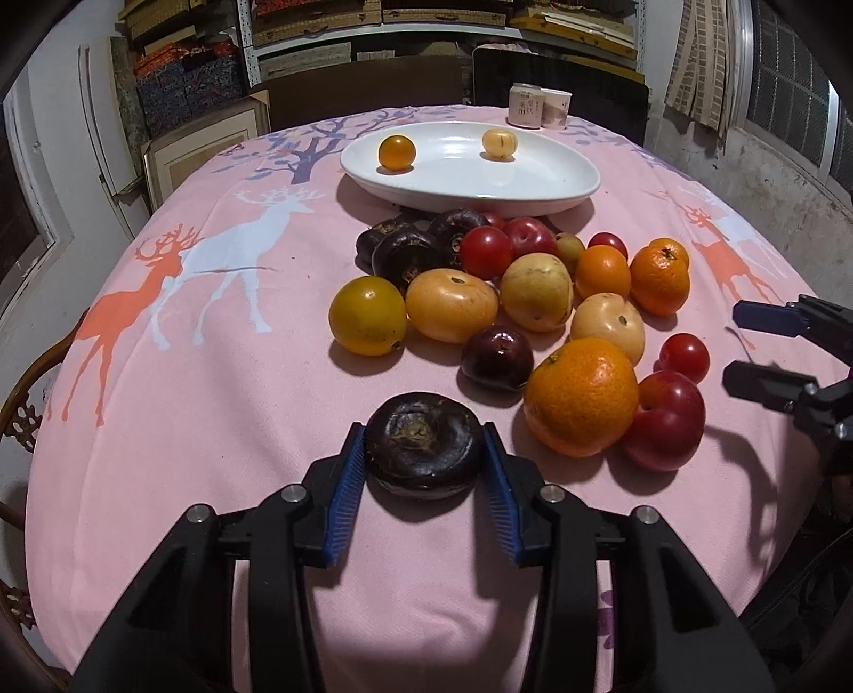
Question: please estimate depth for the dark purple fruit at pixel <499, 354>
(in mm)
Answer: 131 millimeters

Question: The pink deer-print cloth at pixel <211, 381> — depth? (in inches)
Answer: 6 inches

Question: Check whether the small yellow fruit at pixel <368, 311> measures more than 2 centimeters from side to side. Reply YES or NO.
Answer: YES

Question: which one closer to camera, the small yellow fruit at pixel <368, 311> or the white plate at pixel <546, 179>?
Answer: the small yellow fruit

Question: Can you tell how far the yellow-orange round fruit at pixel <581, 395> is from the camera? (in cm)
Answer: 10 centimeters

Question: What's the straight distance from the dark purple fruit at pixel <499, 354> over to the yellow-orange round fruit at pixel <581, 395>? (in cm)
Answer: 4 centimeters

